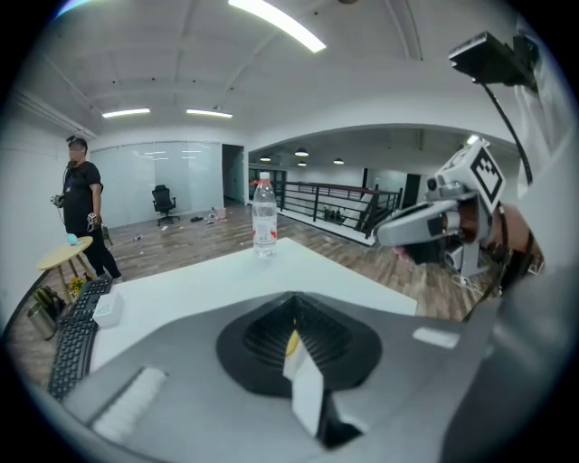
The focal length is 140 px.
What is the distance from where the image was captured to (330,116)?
2.268 m

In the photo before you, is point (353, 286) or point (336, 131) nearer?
point (353, 286)

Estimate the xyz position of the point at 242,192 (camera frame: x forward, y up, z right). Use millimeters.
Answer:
(5243, 1385, -1922)

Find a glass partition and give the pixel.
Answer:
(173, 182)

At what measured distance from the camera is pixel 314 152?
22.357ft

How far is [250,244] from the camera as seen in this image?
85.97 inches

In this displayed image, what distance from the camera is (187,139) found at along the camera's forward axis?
3251mm

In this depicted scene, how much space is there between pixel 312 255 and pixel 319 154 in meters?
7.672

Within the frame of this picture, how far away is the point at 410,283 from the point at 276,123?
4646 mm

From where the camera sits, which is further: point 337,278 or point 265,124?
point 265,124

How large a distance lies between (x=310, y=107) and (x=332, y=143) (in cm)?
435.9

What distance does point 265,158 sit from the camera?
228.71 inches

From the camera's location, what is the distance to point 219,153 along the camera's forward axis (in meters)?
4.091

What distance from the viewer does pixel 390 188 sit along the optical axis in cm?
724.7

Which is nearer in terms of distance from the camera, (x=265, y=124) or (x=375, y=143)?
(x=265, y=124)

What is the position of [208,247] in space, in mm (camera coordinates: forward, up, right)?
(2007, -341, -1332)

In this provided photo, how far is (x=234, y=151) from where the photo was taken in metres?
5.077

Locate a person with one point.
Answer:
(84, 212)

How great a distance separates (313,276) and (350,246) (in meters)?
2.109
